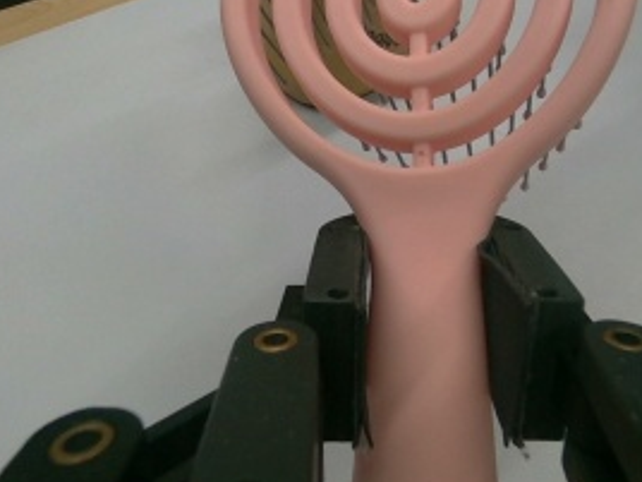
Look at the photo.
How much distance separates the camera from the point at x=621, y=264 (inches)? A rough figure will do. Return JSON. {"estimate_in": 8}
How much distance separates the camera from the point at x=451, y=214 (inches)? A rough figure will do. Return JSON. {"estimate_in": 3}
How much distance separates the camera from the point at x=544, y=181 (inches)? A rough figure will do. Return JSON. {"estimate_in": 9}
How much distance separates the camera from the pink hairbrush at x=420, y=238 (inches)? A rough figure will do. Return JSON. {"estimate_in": 3}
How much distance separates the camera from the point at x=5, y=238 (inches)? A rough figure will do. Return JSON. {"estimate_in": 9}
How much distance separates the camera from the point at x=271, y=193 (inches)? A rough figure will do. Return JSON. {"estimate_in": 9}
